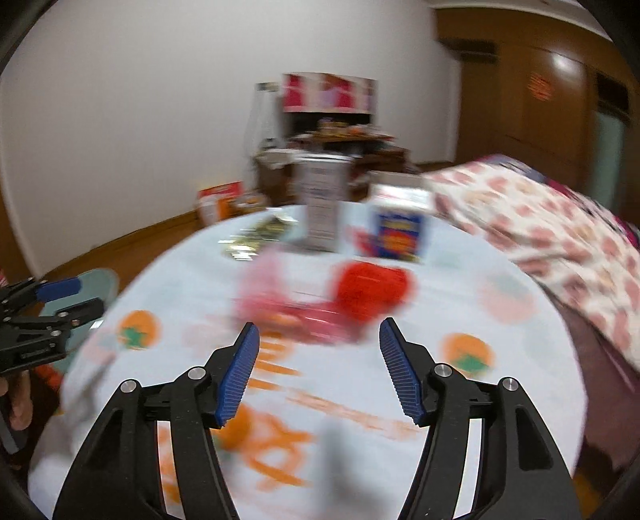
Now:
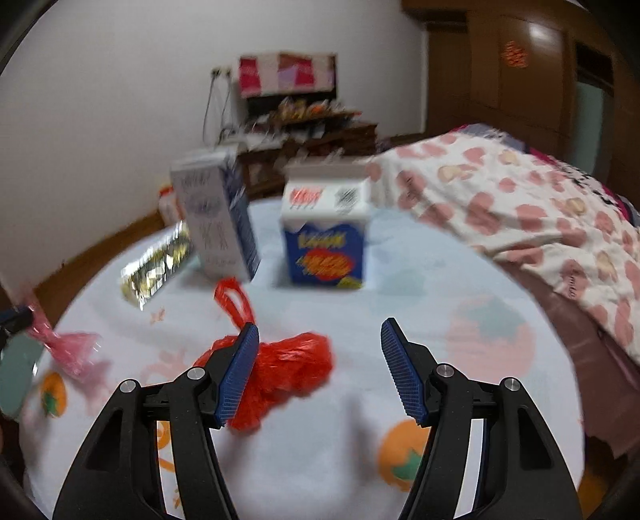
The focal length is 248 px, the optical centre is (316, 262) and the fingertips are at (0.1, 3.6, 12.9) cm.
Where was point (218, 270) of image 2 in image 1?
[317, 241]
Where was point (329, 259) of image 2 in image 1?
[401, 238]
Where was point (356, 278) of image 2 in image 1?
[416, 254]
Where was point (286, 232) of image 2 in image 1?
[380, 215]
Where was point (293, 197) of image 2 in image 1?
[383, 194]
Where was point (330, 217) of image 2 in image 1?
[408, 209]
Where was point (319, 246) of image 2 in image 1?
[398, 229]
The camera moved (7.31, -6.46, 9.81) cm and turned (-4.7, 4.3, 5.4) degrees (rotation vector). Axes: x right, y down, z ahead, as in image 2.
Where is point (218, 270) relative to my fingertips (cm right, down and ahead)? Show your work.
Match in image 1: (317, 241)
Lens distortion: too large to triangulate
Depth: about 24.4 cm
Right of the camera: about -10.2 cm
Down from the camera: about 0.8 cm
Offset = (right, down, depth) - fingertips = (-10.2, 0.8, 24.4) - (0.1, 3.6, 12.9) = (-10.3, -2.8, 11.5) cm
Would the fingertips close on that exact spot? no
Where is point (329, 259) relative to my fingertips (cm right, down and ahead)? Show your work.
Match in image 1: (401, 238)
Lens distortion: too large to triangulate
Depth: about 21.9 cm
Right of the camera = (x - centre x) * depth / focal length = (329 - 316) * 21.9 / 248 = 1.1 cm
Down from the camera = (y - centre y) * depth / focal length = (259 - 262) * 21.9 / 248 = -0.3 cm
Offset = (right, down, depth) - fingertips = (1.1, -0.3, 21.9) - (0.1, 3.6, 12.9) = (1.0, -3.9, 9.0) cm
Would the fingertips close on that exact spot? no
